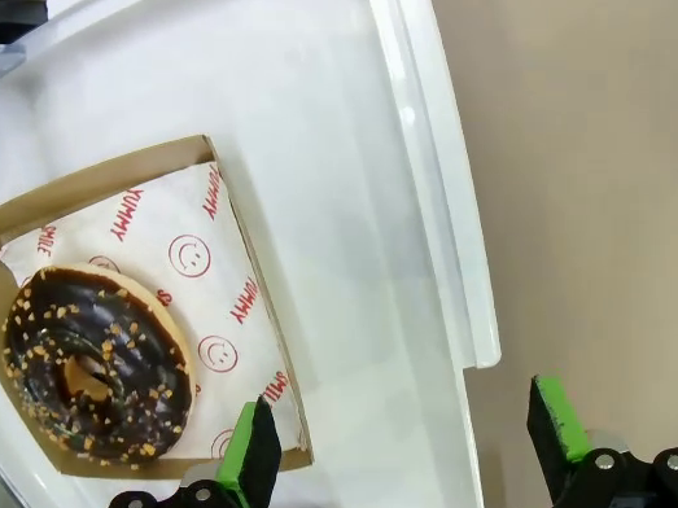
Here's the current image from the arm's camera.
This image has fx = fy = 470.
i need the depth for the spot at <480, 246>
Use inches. about 6.1 in
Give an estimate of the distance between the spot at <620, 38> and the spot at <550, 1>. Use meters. about 0.034 m
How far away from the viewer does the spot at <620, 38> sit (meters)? about 0.152 m
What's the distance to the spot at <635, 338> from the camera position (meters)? about 0.194 m
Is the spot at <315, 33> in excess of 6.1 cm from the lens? yes
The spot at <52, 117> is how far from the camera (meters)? about 0.165 m
